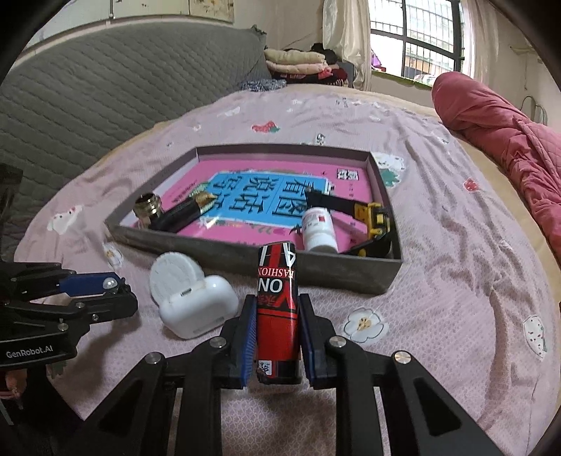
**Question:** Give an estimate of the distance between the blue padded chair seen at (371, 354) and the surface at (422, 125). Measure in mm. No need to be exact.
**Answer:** no blue padded chair in view

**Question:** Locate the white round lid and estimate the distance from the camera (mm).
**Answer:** (173, 275), 159 millimetres

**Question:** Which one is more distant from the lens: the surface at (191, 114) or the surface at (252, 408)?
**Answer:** the surface at (191, 114)

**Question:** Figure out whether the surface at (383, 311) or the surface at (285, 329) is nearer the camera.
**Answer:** the surface at (285, 329)

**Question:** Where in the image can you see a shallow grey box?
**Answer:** (245, 254)

